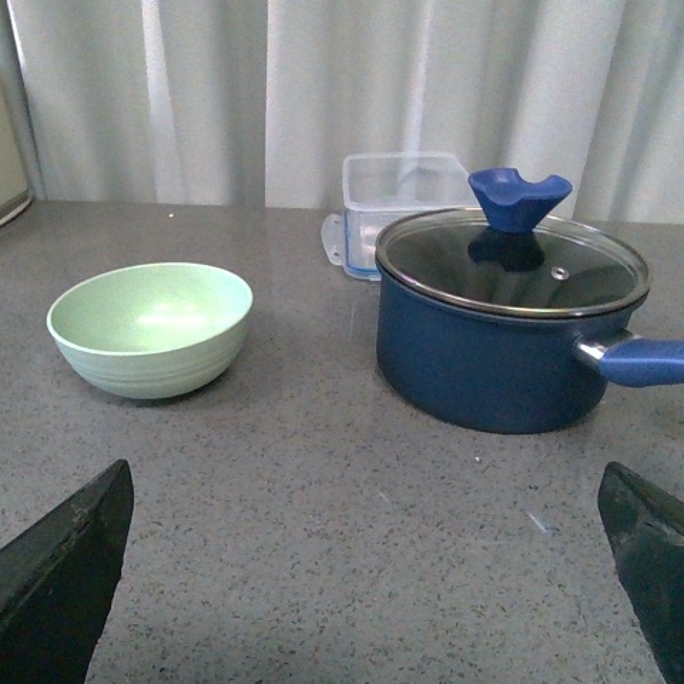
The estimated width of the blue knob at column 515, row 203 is 1.9 inches.
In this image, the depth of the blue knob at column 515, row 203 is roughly 13.2 inches.
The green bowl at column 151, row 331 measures 4.9 inches across.
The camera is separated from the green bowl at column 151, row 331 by 17.4 inches.
